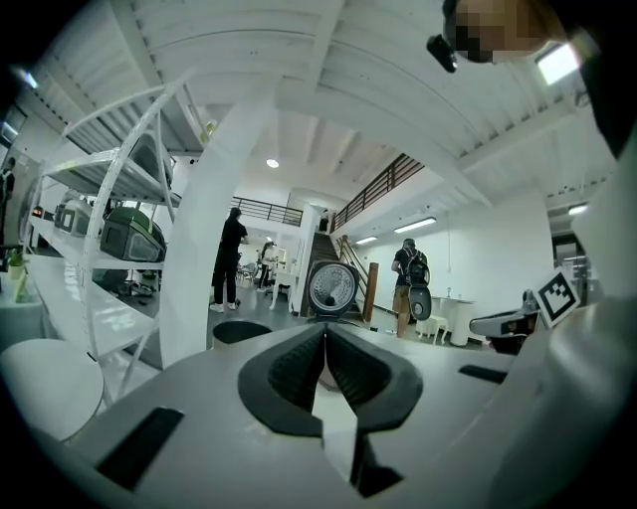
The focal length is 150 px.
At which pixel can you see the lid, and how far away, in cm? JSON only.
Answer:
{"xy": [332, 288], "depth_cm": 72.1}

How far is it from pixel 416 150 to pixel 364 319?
10.072ft

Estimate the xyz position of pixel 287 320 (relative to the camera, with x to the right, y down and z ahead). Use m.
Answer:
(-0.588, 1.164, 2.380)

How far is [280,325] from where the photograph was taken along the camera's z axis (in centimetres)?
211.5

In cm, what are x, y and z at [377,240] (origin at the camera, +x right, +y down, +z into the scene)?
(189.9, -41.8, 490.0)

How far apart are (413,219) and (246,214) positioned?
6.116 metres

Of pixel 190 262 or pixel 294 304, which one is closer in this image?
pixel 190 262

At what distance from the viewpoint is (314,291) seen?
2.270 feet

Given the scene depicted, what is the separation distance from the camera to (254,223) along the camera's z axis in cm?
595.7

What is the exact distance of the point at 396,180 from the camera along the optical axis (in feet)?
9.795

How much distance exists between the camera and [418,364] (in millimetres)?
50

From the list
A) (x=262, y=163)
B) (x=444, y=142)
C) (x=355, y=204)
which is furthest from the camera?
(x=262, y=163)

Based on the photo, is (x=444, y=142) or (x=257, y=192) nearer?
(x=444, y=142)

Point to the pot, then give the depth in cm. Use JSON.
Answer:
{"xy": [242, 332], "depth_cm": 54.1}

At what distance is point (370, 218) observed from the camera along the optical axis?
3.761 m

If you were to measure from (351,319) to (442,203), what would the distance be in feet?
10.124

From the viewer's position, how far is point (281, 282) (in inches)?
115.62

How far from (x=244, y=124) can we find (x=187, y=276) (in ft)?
3.541

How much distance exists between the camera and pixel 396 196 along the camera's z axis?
2.778m
